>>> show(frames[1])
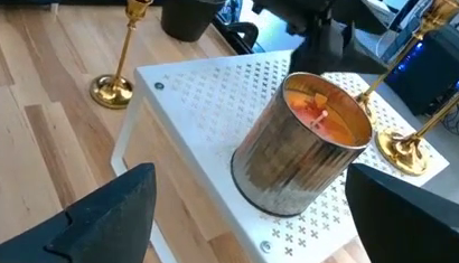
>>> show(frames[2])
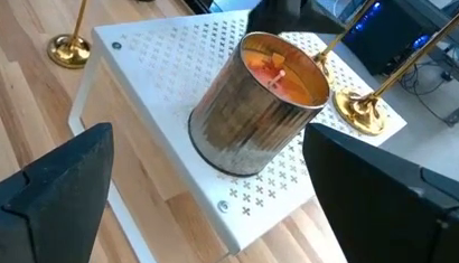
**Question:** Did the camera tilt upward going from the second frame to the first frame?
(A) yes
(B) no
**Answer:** A

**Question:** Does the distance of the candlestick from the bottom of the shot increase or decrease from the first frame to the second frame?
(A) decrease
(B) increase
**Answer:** B

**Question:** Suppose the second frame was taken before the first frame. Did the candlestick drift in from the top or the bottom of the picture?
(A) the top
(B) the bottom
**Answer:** A

